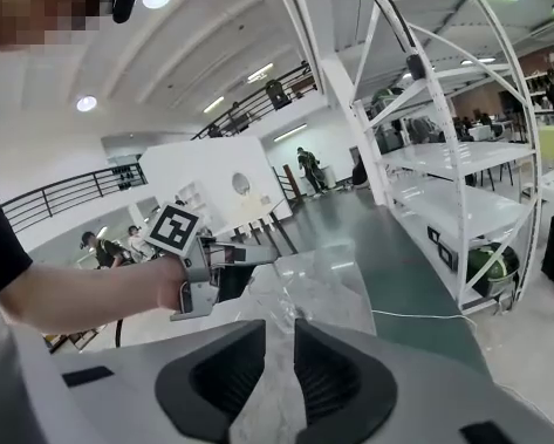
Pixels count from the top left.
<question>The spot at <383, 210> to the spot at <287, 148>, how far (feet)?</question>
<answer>13.9 ft</answer>
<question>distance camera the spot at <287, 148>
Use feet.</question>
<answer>18.6 ft</answer>
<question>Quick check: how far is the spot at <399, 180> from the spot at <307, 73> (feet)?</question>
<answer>14.3 ft</answer>
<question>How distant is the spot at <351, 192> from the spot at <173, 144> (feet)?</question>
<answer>15.3 ft</answer>
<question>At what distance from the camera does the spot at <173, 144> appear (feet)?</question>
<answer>13.5 ft</answer>
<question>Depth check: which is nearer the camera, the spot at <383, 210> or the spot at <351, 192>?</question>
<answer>The spot at <383, 210></answer>
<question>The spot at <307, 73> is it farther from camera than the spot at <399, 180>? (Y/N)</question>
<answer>Y</answer>
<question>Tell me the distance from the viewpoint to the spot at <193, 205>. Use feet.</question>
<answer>14.7 ft</answer>
